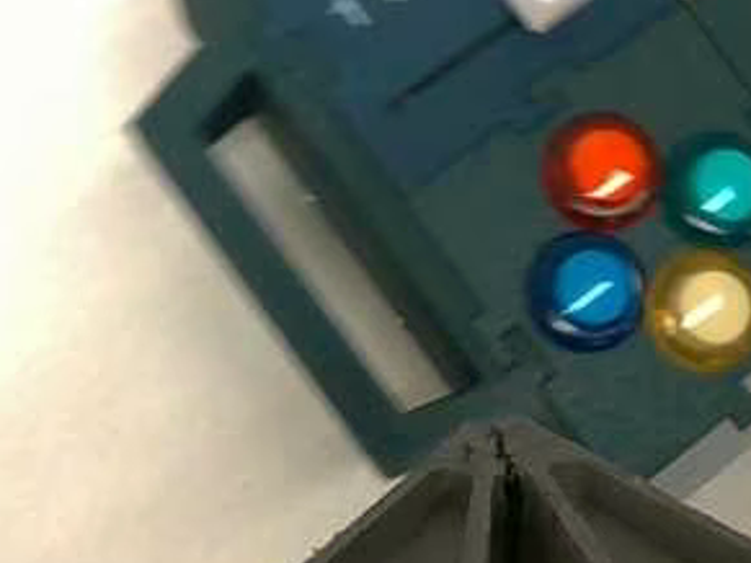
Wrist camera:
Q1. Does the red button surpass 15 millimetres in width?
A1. yes

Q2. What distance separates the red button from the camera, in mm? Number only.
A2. 301

